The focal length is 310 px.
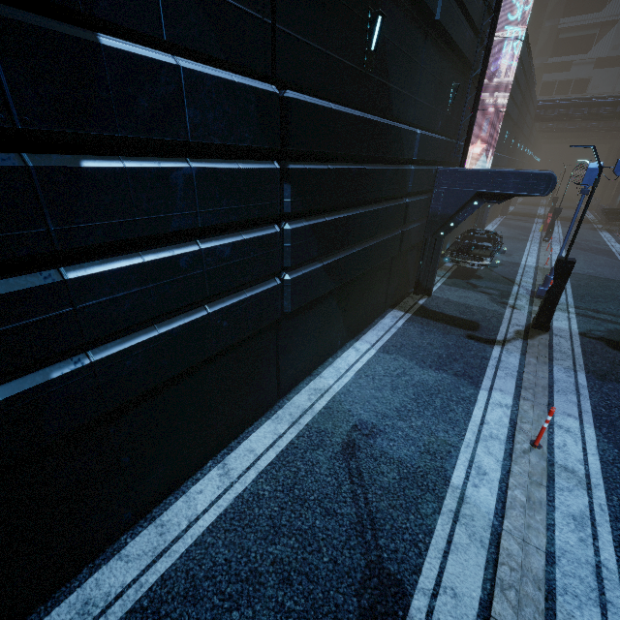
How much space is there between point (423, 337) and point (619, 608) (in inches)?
264

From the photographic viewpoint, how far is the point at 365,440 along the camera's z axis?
6.22m

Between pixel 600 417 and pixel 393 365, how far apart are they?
15.2 feet

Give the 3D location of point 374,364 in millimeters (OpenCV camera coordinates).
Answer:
(1778, 1510, 8555)

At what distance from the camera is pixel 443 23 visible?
8.18 metres

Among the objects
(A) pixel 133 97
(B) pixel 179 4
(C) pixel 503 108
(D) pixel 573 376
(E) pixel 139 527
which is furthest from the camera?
(C) pixel 503 108

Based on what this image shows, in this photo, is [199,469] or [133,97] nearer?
[133,97]

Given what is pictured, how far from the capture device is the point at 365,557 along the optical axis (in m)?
4.38

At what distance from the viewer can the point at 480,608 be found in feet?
12.9

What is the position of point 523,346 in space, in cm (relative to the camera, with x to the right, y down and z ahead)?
(673, 114, 977)

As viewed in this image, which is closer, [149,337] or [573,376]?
[149,337]

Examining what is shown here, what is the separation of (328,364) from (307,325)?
1840 millimetres

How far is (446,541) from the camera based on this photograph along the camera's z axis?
4605 mm

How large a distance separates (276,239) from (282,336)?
2.17 meters

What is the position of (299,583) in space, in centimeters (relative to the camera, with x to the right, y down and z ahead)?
(-13, 360, 408)

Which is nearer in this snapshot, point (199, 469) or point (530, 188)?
point (199, 469)

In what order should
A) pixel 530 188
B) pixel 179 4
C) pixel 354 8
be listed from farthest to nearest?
pixel 530 188, pixel 354 8, pixel 179 4

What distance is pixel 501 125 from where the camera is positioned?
69.2ft

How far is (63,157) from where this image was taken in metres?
2.67

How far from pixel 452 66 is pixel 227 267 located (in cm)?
1117

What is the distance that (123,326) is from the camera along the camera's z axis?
3.44 meters

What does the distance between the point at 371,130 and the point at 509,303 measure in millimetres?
9820

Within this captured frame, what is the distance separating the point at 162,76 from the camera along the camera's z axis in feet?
10.0
